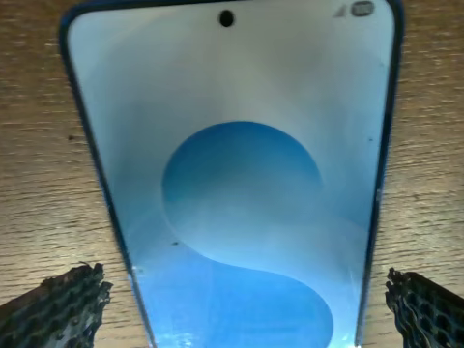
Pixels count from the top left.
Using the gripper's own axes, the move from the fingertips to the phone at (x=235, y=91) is 0.4 cm to the left, 5.5 cm up and 1.3 cm forward.
